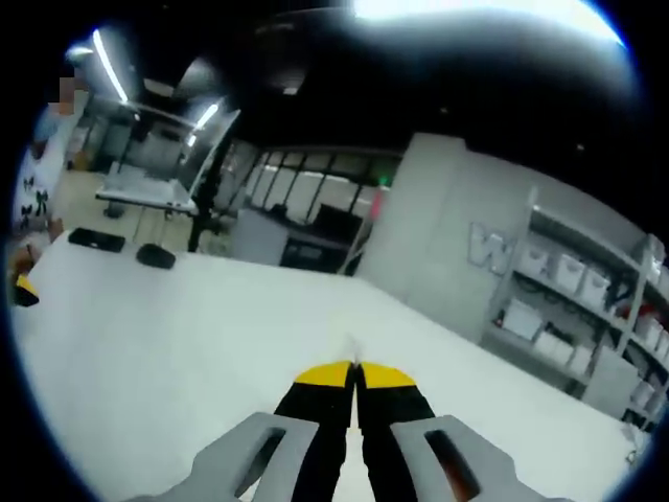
the surface at x=368, y=224 depth value (m): 2.74
the surface at x=211, y=374 ↔ the surface at x=304, y=319 distance (m): 0.26
the surface at x=304, y=319 depth (m): 0.45
depth to the surface at x=211, y=374 (m): 0.20
the surface at x=289, y=255 distance from viewpoint (m): 2.13
far object the surface at x=364, y=379 vs the surface at x=337, y=184: surface at x=337, y=184
the surface at x=447, y=257 range from camera (m): 2.44
